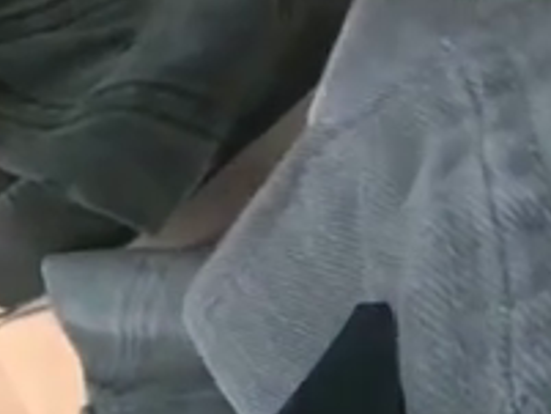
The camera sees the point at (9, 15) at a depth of 0.309m.
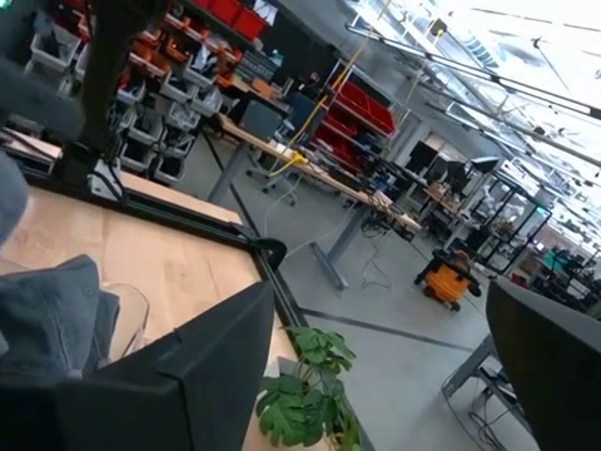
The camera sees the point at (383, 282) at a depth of 3.957m.
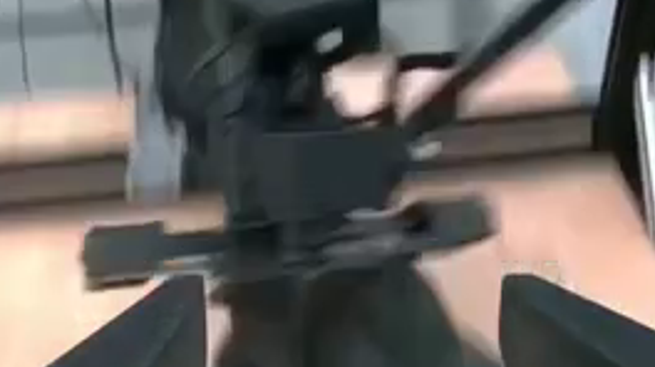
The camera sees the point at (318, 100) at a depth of 0.352m.
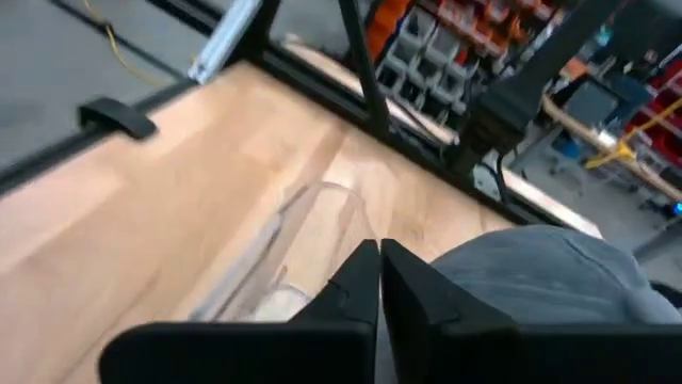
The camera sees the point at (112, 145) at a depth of 0.298m.
